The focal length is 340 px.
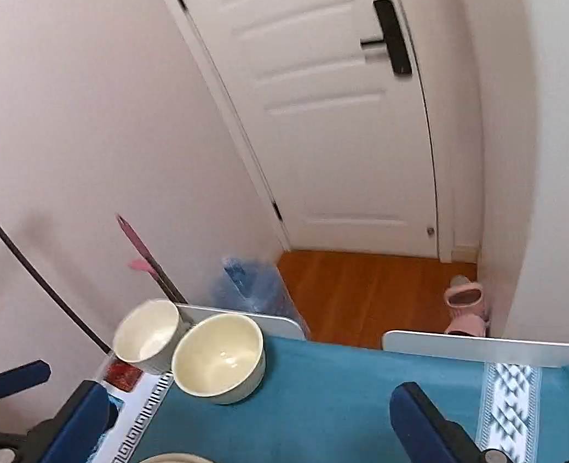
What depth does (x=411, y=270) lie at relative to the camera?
1266 mm

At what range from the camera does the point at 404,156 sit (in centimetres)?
106.9

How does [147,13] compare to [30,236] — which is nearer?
[30,236]

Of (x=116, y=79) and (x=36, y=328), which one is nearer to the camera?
(x=36, y=328)

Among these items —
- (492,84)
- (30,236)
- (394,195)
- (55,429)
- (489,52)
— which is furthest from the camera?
(394,195)

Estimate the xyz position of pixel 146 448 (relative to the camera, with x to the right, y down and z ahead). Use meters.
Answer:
(-0.149, 0.236, 0.293)

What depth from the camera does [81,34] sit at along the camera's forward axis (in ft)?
2.244

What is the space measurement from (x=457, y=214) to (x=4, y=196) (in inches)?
53.51

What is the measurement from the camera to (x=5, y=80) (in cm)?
52.5

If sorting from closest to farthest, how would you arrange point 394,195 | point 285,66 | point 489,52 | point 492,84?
point 489,52
point 492,84
point 285,66
point 394,195

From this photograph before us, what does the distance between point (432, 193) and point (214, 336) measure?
100.2 cm

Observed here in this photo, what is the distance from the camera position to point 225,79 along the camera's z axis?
110.2 cm

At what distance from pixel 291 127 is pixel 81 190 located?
0.720m

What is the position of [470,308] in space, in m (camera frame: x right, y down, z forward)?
(0.374, 0.135, 0.588)

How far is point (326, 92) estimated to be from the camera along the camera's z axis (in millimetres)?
1026

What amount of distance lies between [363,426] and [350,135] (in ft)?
3.226

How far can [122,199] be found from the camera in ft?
2.771

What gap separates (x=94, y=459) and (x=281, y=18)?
1.140 meters

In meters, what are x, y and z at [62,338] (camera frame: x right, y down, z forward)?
(-0.544, 0.246, 0.668)

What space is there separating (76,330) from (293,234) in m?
0.998

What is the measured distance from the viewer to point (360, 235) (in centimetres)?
136.6

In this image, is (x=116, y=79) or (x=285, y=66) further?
(x=285, y=66)

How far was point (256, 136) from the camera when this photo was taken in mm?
1227
